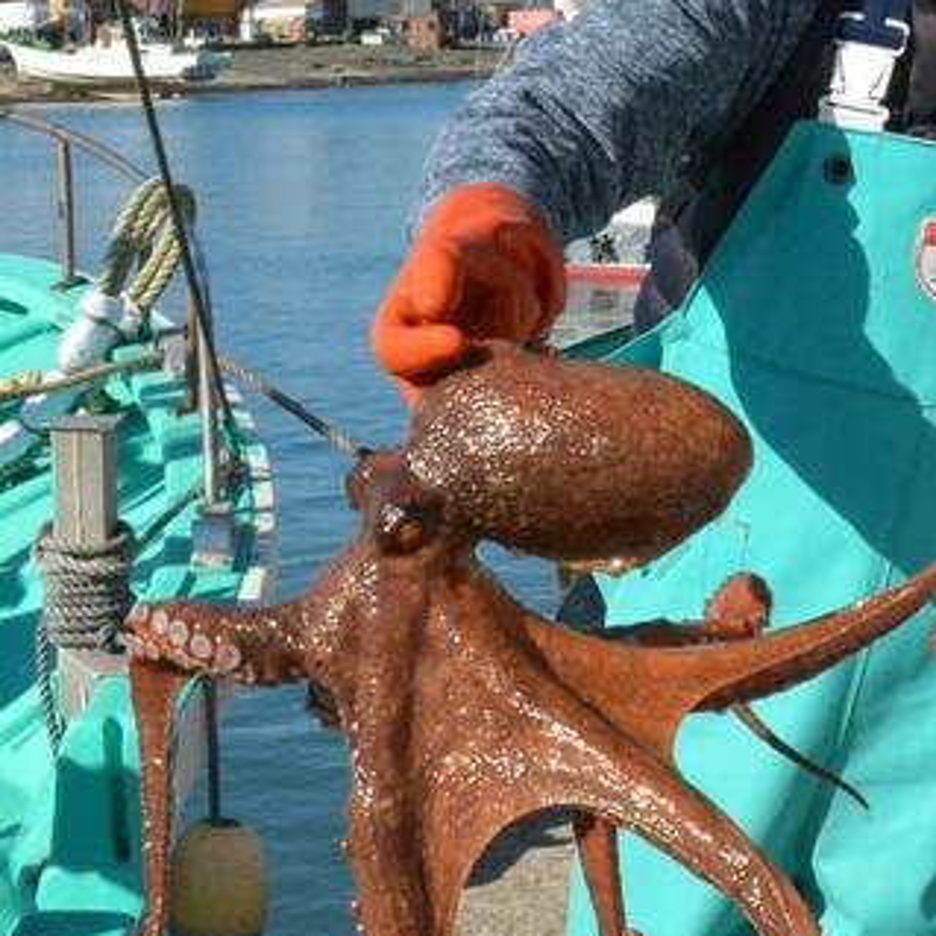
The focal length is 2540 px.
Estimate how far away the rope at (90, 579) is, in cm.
682.4
